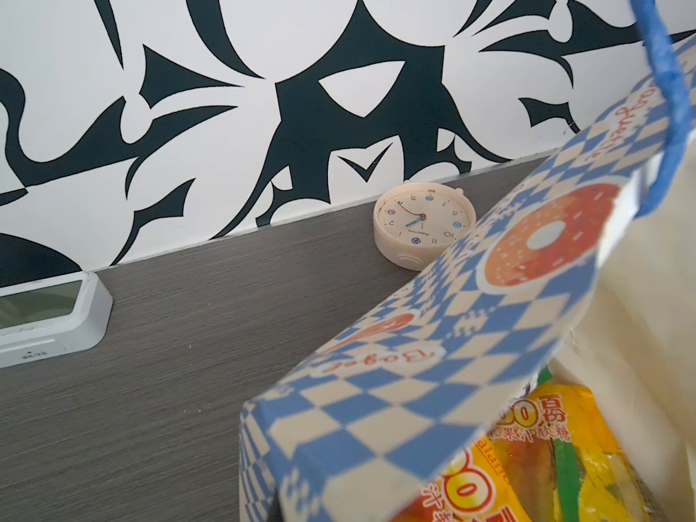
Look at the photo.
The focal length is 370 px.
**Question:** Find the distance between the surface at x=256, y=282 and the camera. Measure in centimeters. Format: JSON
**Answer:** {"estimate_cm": 44.9}

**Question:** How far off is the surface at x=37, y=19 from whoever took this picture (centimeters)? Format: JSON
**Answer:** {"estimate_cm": 32.2}

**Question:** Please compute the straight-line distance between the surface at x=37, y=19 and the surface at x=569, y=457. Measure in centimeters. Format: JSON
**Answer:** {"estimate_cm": 58.2}

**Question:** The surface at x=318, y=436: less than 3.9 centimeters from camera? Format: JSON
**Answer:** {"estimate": false}

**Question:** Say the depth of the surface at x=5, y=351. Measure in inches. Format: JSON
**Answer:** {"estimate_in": 14.1}

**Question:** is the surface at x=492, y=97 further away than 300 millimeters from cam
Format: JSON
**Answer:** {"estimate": true}

